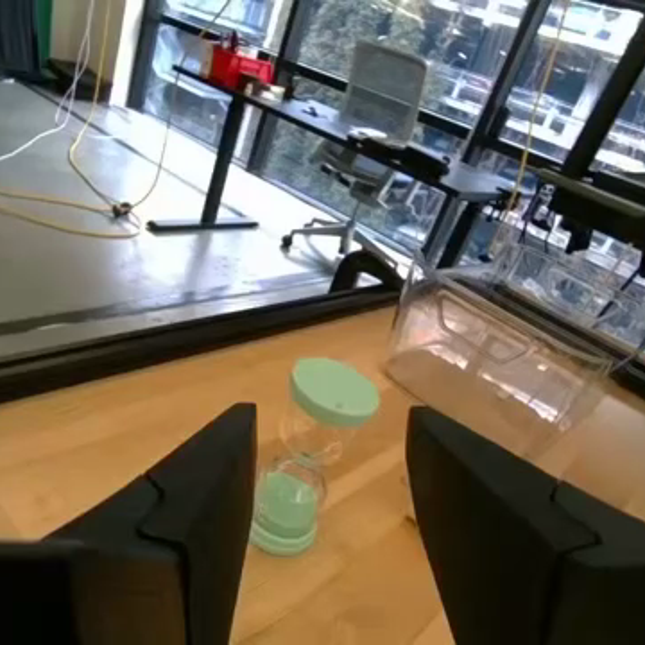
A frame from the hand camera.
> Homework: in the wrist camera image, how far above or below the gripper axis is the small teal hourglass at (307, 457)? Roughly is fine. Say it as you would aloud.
Down by one hundred two millimetres
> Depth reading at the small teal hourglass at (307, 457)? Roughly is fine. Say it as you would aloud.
Two hundred eighty-six millimetres
